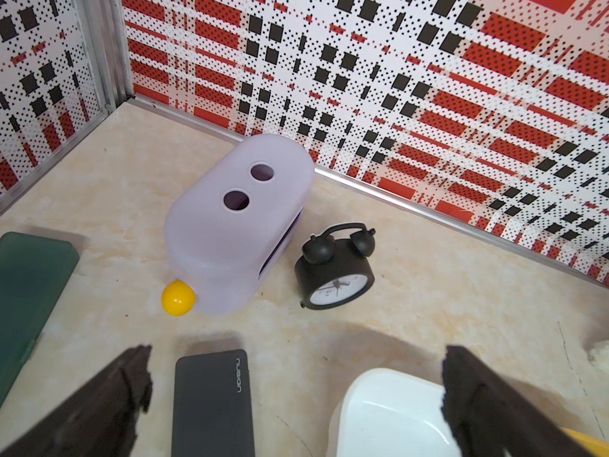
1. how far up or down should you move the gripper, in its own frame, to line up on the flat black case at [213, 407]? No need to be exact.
Down 8 inches
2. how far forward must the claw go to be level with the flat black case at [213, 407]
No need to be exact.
4 inches
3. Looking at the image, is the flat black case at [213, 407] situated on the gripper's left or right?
Left
